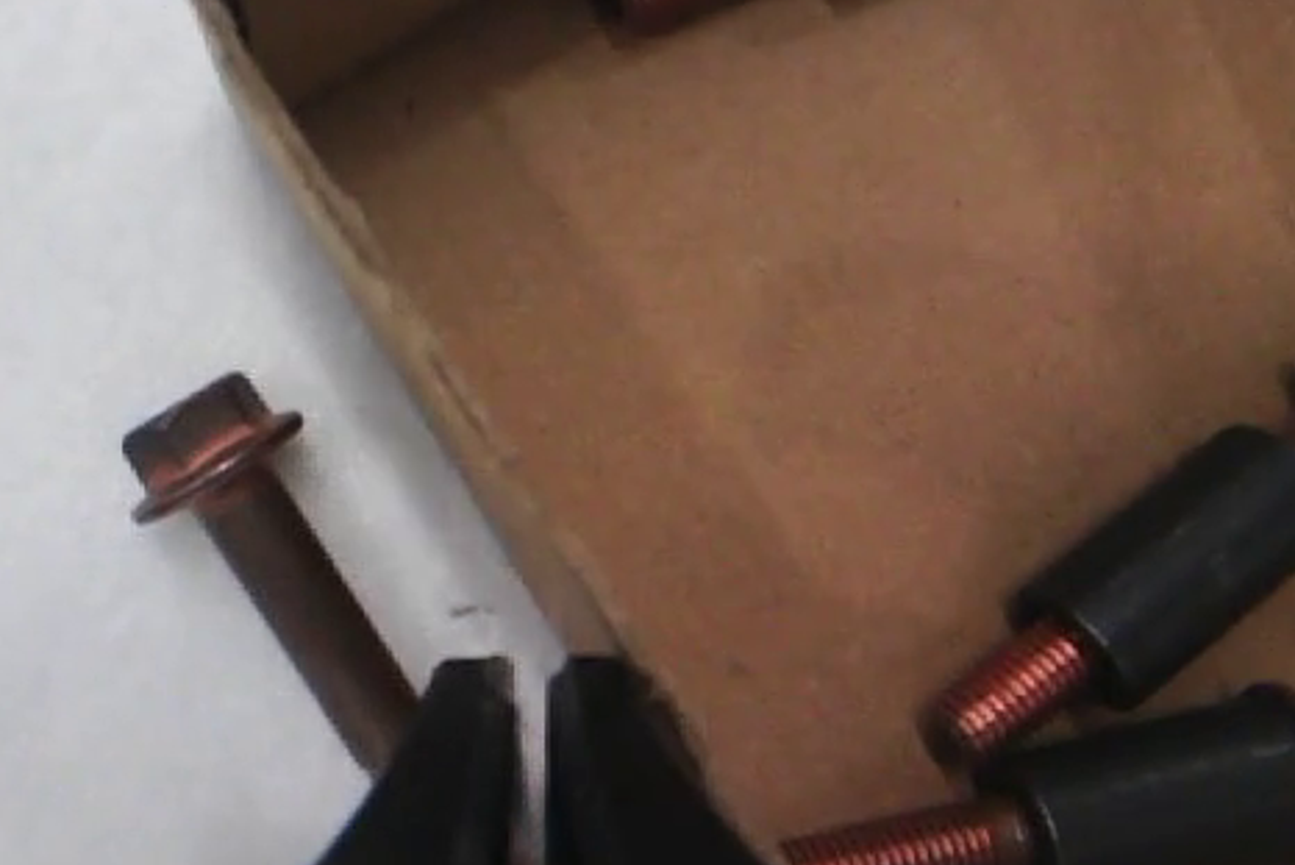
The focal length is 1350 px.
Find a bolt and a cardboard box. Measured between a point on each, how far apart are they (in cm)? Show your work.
Bolt: pixel (204, 451), depth ~ 14.5 cm
Cardboard box: pixel (796, 310), depth ~ 17.3 cm
Difference across the image ~ 7.1 cm
Depth difference = 17.3 - 14.5 = 2.8 cm
Distance = sqrt(difference across the image**2 + depth difference**2) = sqrt(7.1**2 + 2.8**2) = 7.6 cm
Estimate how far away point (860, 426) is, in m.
0.174
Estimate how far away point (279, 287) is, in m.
0.164
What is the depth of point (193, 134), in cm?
16.2
